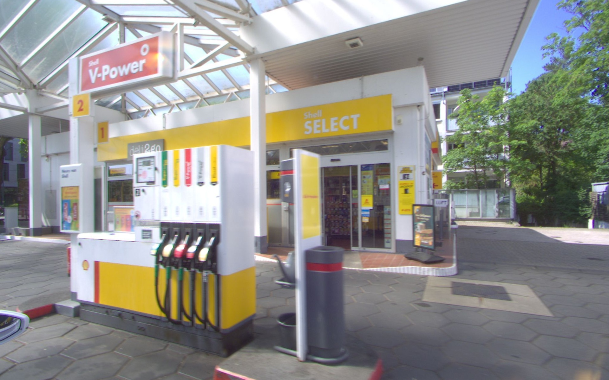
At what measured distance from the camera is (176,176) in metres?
3.18

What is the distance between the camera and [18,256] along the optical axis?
8.37m

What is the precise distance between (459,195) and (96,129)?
2095 cm

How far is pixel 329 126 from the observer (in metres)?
7.82

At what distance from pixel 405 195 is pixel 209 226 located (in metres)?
5.50

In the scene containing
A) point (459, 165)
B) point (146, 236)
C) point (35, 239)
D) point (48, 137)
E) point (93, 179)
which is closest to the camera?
point (146, 236)

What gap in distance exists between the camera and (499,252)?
28.2ft

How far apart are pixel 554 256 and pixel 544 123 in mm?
27664

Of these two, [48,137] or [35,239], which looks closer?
[35,239]

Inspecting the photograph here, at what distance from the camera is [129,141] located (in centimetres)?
1121

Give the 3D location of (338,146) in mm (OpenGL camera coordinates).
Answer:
(1010, 1421, -9272)

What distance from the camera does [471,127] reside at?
19.3m

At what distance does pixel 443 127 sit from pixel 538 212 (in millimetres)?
14806

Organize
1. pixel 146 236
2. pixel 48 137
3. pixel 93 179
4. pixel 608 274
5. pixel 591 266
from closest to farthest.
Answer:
pixel 146 236, pixel 93 179, pixel 608 274, pixel 591 266, pixel 48 137

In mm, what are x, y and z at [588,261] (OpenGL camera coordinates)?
(6910, -1548, -7589)

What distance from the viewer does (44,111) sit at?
12644 mm

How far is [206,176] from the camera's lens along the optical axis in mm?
3031

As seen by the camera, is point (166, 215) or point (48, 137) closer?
point (166, 215)

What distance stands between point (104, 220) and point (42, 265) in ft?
14.5

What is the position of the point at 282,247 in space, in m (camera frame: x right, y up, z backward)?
(-0.62, -1.39, -8.67)

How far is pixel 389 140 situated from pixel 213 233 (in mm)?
5611

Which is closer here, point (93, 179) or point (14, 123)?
point (93, 179)

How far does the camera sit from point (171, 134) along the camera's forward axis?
10.3m
